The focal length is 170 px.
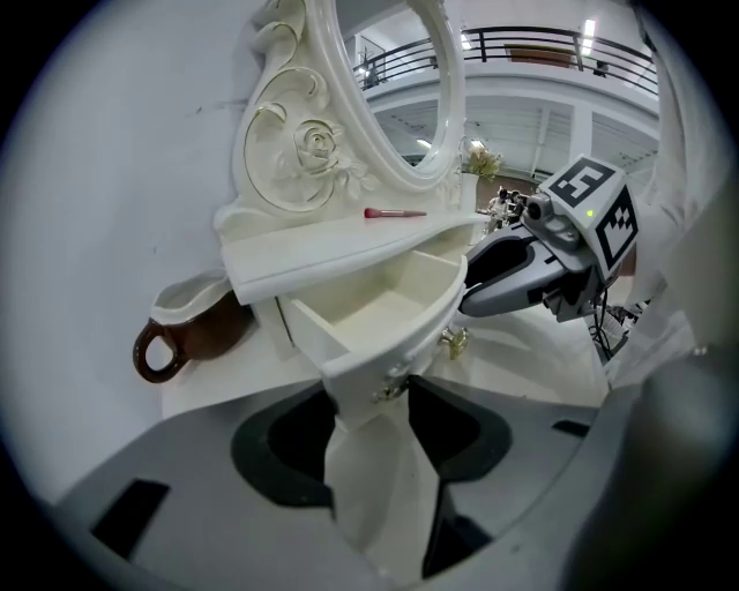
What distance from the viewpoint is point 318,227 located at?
20.3 cm

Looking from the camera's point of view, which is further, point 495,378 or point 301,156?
point 301,156

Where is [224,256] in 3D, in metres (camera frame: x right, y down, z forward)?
(-0.132, -0.035, 0.129)

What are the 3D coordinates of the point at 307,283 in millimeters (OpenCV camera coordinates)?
(-38, -7, 102)

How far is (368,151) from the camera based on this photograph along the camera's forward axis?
0.730 feet

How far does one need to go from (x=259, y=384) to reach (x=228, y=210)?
177 mm

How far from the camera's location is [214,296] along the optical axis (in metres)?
0.121

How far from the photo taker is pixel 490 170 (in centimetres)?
51.4

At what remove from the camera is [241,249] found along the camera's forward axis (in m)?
0.135

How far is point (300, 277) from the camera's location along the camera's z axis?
0.320 ft

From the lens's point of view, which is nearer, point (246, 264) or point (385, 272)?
point (246, 264)

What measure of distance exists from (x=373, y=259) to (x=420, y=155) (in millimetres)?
455

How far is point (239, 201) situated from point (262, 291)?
0.466 feet

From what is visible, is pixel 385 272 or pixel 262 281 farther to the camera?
pixel 385 272

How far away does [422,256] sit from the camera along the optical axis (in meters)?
0.149

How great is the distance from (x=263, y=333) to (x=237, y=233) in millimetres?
114

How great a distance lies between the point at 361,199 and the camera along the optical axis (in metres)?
0.263
